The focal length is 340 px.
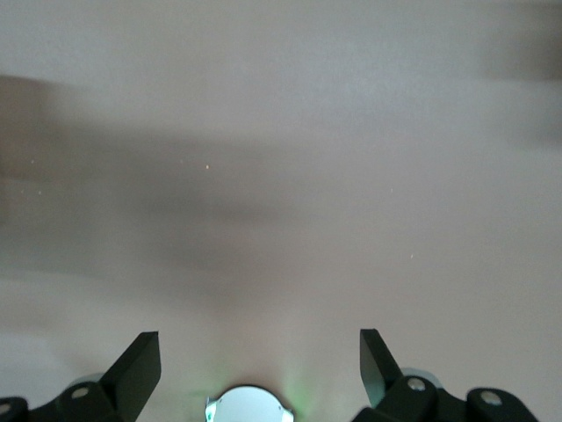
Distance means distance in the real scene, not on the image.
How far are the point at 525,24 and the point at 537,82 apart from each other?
0.282ft

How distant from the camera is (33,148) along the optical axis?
0.583 metres

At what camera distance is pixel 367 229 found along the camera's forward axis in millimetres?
596

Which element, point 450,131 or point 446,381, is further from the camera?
point 446,381

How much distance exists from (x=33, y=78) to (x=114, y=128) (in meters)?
0.147

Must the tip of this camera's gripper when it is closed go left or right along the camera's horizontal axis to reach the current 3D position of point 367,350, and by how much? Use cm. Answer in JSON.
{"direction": "right", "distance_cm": 4.5}

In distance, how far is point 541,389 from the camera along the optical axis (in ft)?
2.219

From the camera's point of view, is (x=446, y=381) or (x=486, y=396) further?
(x=446, y=381)

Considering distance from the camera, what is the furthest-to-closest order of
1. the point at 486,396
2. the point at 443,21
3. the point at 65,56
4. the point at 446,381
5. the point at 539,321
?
1. the point at 446,381
2. the point at 539,321
3. the point at 65,56
4. the point at 443,21
5. the point at 486,396

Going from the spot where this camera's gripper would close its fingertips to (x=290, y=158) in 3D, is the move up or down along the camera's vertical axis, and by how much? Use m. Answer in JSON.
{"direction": "up", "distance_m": 0.149}

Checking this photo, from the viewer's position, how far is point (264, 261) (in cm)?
62.5

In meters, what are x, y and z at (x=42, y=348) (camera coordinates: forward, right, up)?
(0.713, -0.510, -0.288)

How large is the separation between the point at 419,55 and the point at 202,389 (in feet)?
2.475

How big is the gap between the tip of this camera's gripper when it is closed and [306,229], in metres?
0.442

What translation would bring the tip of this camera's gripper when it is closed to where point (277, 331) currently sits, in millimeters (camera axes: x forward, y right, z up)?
(505, 0, -174)

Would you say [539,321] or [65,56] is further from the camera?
[539,321]

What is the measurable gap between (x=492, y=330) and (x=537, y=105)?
40.9 cm

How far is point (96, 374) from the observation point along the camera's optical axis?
28.25 inches

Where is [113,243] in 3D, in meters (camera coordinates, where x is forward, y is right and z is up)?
(0.631, -0.316, -0.059)

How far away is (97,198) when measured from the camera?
1.986 ft

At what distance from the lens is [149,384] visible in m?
0.138

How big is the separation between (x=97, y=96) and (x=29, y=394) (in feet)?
2.236

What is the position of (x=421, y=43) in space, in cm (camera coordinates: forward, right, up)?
(50.4, 20.8, 25.3)

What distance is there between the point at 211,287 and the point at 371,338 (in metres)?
0.547

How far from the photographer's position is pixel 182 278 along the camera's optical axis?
0.644 metres

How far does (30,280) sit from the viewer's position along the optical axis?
663 millimetres

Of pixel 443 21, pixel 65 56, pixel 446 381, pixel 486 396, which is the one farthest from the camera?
pixel 446 381
